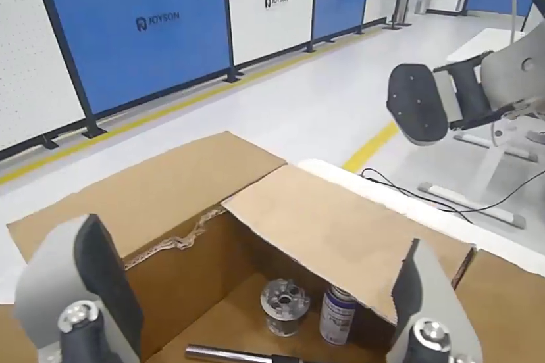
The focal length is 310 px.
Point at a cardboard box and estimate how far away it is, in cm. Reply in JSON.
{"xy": [212, 217], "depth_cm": 36.4}
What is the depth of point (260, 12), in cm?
310.6
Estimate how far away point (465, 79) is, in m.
0.213
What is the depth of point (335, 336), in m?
0.375
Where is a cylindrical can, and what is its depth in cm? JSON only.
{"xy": [338, 304], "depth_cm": 33.5}
